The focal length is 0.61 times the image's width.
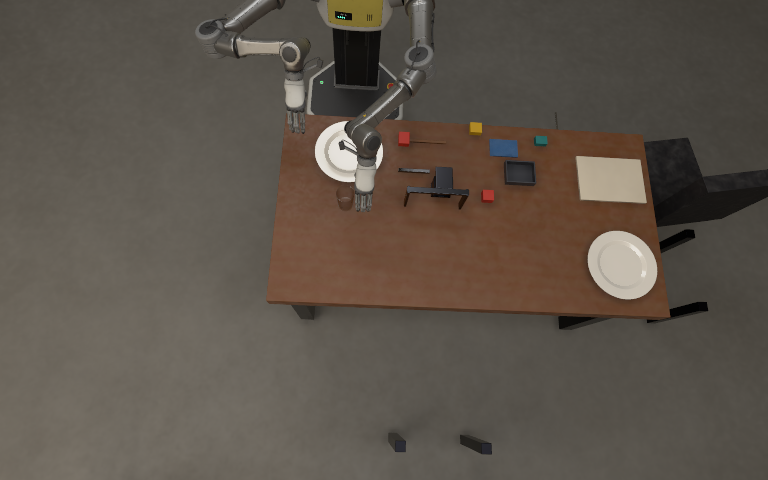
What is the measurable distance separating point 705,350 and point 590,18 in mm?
2236

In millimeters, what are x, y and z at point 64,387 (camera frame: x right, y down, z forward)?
(-1571, 725, 2347)

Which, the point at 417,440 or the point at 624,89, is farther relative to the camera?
the point at 624,89

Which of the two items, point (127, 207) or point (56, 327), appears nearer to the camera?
point (56, 327)

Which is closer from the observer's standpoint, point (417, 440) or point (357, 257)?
point (357, 257)

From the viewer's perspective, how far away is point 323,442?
234.3 cm

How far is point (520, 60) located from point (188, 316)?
2.547 meters

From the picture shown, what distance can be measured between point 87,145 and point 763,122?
4.171 meters

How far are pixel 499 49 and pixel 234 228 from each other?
2036 mm

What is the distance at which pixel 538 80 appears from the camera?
3.070m

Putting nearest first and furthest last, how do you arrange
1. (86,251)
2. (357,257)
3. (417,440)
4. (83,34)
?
(357,257), (417,440), (86,251), (83,34)

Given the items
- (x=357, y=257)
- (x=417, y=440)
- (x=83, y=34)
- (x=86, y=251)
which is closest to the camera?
(x=357, y=257)

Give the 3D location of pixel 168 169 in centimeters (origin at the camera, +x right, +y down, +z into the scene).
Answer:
(-123.2, -40.3, 272.9)

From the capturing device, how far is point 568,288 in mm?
1855

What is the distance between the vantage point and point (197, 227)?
8.646ft

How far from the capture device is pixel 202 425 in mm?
2333

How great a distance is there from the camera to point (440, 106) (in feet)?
9.733

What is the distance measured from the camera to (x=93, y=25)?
9.817 ft

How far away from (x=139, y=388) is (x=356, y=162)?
1577mm

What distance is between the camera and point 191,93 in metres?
2.888

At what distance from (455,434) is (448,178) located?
1.327 meters

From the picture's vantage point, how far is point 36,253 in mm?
2538

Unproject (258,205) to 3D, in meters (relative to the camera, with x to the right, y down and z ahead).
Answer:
(-0.709, -0.195, 2.696)
